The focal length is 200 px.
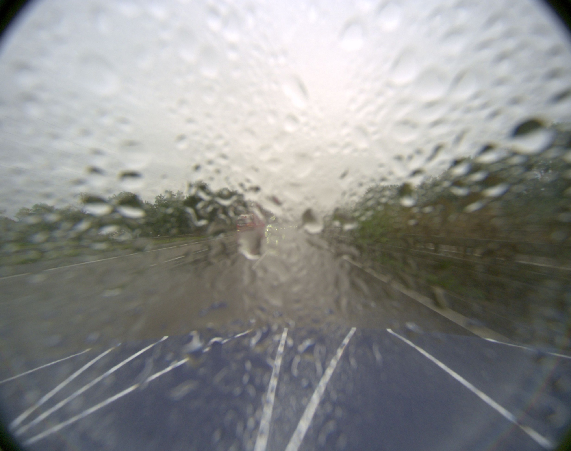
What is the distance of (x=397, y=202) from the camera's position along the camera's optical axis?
57387 millimetres

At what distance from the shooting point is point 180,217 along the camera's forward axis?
51453mm

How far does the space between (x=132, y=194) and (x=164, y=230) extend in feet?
115

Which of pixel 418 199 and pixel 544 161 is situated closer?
pixel 544 161

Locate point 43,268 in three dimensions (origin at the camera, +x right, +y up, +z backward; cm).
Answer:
(-1133, -188, -934)

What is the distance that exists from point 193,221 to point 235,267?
51.3 m

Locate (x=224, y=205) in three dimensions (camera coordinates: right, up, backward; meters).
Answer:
(-21.20, 7.56, -67.93)

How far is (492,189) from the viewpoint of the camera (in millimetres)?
29600

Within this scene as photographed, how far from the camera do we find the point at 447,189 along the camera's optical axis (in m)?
37.3

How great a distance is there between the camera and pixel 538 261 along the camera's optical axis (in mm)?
2918

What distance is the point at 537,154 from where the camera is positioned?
23745 millimetres

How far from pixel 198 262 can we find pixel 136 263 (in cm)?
302

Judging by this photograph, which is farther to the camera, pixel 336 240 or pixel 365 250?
pixel 336 240

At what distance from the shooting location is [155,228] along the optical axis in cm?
4025

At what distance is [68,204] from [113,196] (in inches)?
1516

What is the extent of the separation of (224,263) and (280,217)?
5.95m

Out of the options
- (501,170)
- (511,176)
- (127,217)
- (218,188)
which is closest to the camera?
(511,176)

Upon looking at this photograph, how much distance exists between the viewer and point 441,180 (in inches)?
1590

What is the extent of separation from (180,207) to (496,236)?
55.9 m

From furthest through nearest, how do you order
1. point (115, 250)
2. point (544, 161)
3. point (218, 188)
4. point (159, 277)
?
point (218, 188), point (544, 161), point (115, 250), point (159, 277)

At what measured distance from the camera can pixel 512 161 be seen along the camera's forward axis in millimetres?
26854

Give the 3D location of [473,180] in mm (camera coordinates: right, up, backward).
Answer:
(29945, 7503, -32153)
